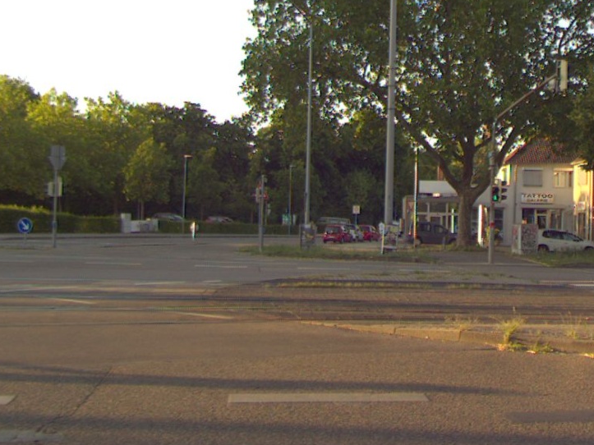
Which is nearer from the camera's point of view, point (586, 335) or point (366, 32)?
point (586, 335)

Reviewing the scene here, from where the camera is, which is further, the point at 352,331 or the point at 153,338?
the point at 352,331

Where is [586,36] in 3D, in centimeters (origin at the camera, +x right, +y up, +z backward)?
(1465, 905, -3957)

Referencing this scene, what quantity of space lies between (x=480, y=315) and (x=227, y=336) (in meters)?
3.27

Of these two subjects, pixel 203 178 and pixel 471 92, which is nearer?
pixel 471 92

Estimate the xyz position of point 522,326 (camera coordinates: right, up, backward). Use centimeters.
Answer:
(247, -109, -867)

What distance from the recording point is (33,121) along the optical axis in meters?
74.8

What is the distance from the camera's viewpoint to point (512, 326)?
347 inches

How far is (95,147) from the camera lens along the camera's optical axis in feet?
267

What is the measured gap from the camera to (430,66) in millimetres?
39264

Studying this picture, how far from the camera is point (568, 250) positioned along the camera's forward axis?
34.8 metres

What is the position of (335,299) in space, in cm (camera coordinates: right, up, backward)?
(59, -107, -1176)

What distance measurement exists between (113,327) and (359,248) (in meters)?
22.7

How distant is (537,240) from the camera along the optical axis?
37.0 m

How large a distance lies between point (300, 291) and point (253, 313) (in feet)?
9.48

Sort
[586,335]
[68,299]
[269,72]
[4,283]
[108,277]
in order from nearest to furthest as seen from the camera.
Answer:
1. [586,335]
2. [68,299]
3. [4,283]
4. [108,277]
5. [269,72]

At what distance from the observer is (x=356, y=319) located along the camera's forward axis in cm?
960

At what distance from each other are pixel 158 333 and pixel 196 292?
3881 mm

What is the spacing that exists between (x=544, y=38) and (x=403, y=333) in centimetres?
3315

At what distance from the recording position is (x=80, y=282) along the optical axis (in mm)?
13751

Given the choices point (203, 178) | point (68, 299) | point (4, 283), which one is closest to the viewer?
point (68, 299)

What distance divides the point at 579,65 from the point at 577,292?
27.3m

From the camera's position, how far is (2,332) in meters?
8.53
